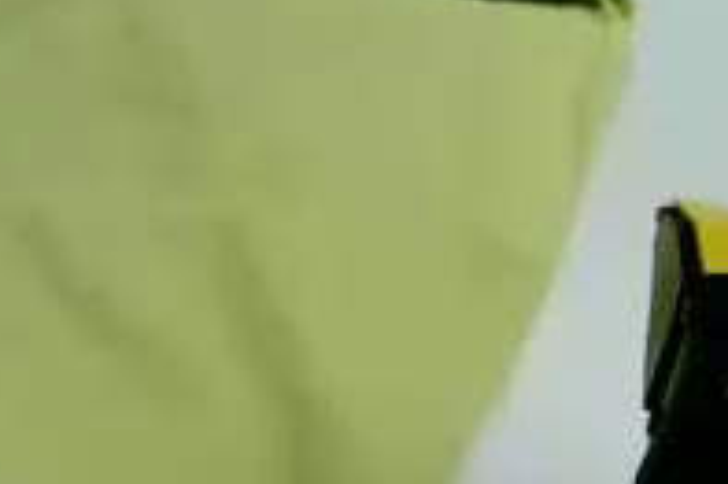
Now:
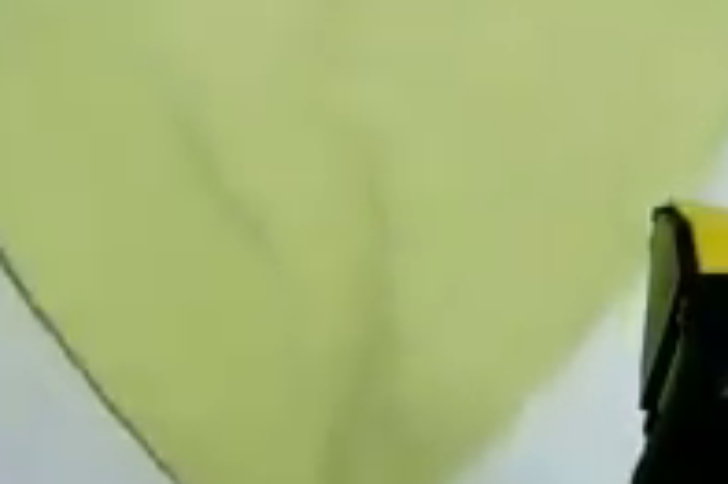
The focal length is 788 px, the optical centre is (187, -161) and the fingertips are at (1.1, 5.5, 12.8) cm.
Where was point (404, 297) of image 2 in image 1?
[316, 377]
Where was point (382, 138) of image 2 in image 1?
[252, 234]
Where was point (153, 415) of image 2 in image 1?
out of view
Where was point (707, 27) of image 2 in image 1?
[544, 65]
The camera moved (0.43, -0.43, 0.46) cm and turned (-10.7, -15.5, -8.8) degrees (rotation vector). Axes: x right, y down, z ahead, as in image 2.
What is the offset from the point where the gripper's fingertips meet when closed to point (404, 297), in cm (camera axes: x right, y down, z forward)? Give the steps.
Match in image 1: (316, 377)
Lens distortion: too large to triangulate
Depth by eye ≈ 16.7 cm
Right of the camera ≈ 5.4 cm
Down from the camera ≈ 11.4 cm
Offset = (right, down, depth) − fingertips = (5.4, 11.4, 16.7) − (1.1, 5.5, 12.8) = (4.3, 5.9, 3.9) cm
Between the fingers? no
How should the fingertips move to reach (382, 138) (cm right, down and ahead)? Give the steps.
Match in image 1: (252, 234)
Lens distortion: too large to triangulate
Depth by eye ≈ 20.5 cm
Right of the camera ≈ 5.5 cm
Down from the camera ≈ 8.4 cm
Offset = (right, down, depth) − fingertips = (5.5, 8.4, 20.5) − (1.1, 5.5, 12.8) = (4.4, 2.9, 7.7) cm
Between the fingers? no
